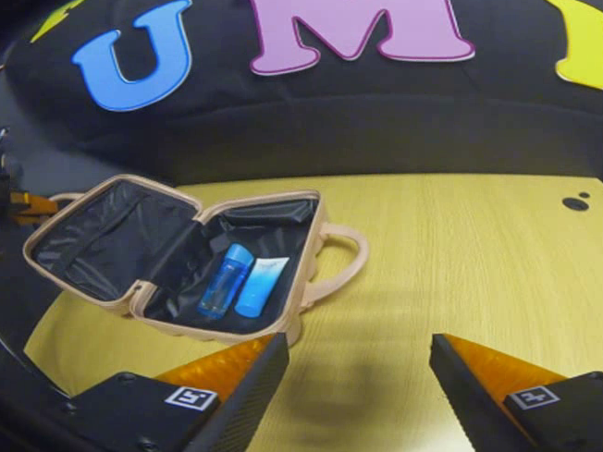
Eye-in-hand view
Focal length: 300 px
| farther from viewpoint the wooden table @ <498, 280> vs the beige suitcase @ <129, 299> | beige suitcase |
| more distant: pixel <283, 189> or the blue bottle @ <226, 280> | pixel <283, 189> |
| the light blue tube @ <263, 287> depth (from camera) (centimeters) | 41 |
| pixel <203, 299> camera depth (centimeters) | 41 |
